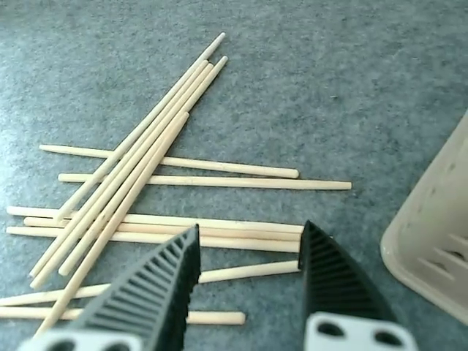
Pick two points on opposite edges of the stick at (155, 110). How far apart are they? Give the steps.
Physical size ≈ 19.0 cm
Edges: (57, 218), (225, 35)
Apparent size = √((225 − 57)² + (218 − 35)²) = 248 px
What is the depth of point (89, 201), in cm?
20.2
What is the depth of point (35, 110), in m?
0.27
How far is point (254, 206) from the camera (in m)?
0.19
